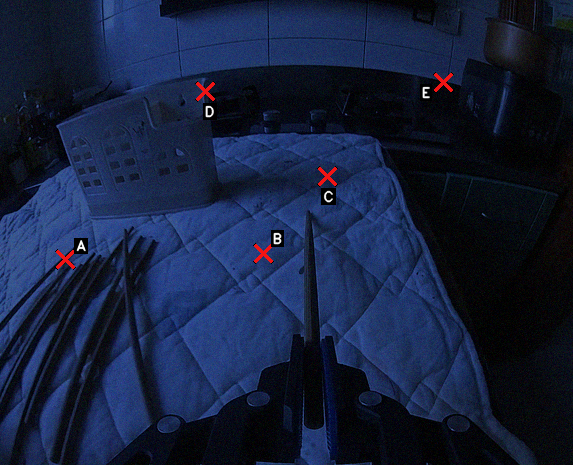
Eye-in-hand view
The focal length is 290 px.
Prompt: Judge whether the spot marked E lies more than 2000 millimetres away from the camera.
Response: no

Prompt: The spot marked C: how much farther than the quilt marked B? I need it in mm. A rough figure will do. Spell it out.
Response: one hundred fourteen millimetres

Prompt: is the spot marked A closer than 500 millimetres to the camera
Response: yes

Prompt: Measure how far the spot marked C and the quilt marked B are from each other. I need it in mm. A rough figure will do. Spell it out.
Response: one hundred sixty-four millimetres

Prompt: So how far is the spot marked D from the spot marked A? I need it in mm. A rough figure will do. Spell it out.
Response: two hundred fifty millimetres

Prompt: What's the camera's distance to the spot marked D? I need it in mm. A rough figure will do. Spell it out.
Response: two hundred eighty-one millimetres

